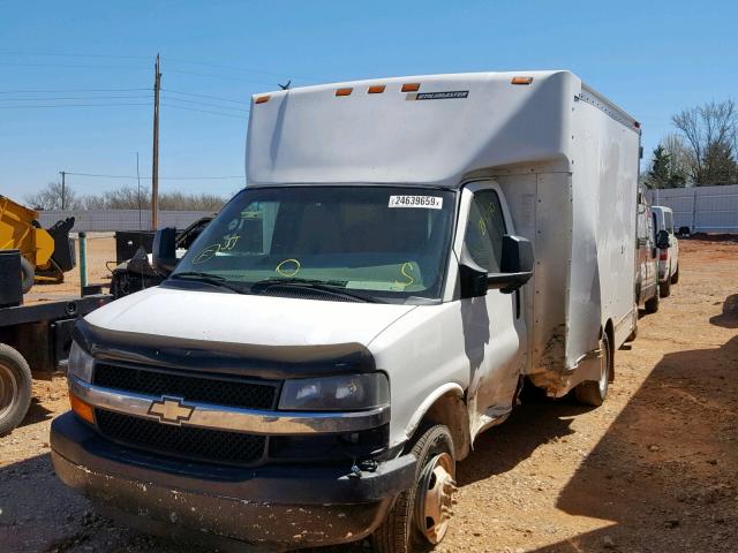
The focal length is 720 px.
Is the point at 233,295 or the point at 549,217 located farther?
the point at 549,217

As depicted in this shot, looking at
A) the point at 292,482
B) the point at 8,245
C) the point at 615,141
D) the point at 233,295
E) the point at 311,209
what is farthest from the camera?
the point at 8,245

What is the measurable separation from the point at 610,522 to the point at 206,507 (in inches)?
107

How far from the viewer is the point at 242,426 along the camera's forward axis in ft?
10.8

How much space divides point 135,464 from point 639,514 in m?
3.28

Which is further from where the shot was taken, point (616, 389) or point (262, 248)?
point (616, 389)

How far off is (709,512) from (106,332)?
3976 mm

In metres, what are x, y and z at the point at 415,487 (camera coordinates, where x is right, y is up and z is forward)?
(0.25, -1.12, 3.79)

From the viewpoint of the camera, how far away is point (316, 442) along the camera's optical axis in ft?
10.9

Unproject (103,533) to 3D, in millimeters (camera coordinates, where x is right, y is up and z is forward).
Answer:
(-1625, -1575, 4375)

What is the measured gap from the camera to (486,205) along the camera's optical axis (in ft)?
16.5

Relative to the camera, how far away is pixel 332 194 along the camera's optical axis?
4.86 m

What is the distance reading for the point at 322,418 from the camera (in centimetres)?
324

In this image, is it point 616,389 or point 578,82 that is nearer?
point 578,82

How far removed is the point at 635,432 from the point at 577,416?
0.65 meters

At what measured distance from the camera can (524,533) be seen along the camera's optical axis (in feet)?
14.6

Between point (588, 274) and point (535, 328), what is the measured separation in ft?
2.91

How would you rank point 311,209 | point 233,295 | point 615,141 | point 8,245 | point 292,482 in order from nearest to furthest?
point 292,482 < point 233,295 < point 311,209 < point 615,141 < point 8,245

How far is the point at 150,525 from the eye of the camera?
3.55 metres

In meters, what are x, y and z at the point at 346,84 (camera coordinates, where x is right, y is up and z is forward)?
(-0.17, 1.46, 5.45)

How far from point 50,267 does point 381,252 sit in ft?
56.7

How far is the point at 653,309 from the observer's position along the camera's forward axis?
14.1 metres

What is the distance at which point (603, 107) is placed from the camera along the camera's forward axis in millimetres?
6586
